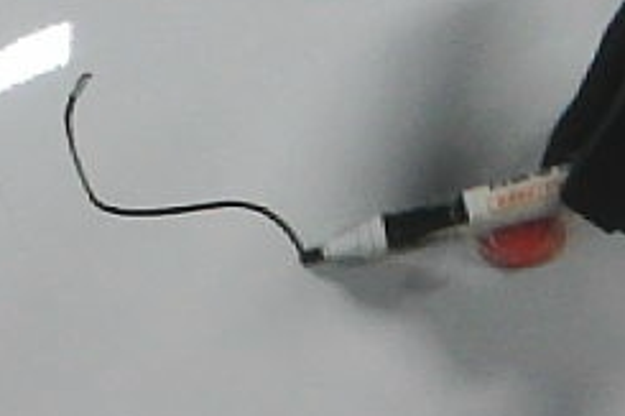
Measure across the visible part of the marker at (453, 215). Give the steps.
Physical size ~ 8.6 cm
Edge pixels: (305, 253), (560, 189)
Size in the image = sqrt((560 - 305)**2 + (253 - 189)**2) = 263 px
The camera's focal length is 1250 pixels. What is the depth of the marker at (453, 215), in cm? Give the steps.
Distance from the camera = focal length * physical size / size in the image = 1250 * 8.6 / 263 = 40.9 cm
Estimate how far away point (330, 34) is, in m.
0.428
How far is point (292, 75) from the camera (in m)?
0.422
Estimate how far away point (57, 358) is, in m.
0.390
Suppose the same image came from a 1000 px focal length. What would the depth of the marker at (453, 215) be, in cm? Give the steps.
Distance from the camera = focal length * physical size / size in the image = 1000 * 8.6 / 263 = 32.7 cm
